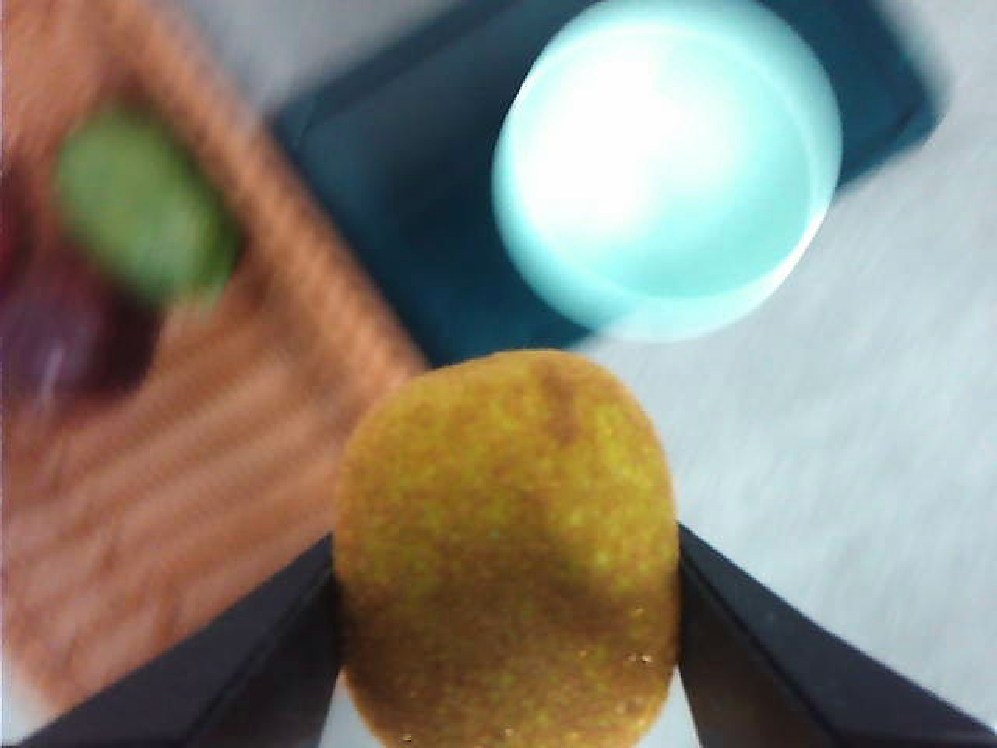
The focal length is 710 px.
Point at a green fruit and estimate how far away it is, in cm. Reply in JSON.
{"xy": [503, 515], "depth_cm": 8.9}
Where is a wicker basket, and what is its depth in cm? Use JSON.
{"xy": [158, 505], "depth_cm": 32.1}
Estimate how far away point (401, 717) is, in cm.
9.6
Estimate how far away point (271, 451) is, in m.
0.319
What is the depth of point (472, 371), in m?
0.104
